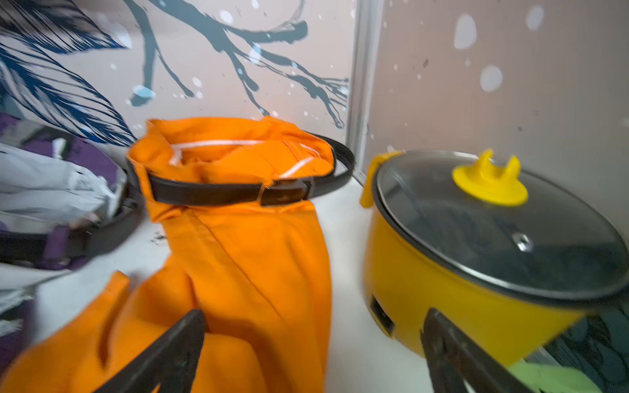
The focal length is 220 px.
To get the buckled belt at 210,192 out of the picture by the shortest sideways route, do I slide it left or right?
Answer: left
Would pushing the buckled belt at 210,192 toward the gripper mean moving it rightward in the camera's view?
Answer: yes
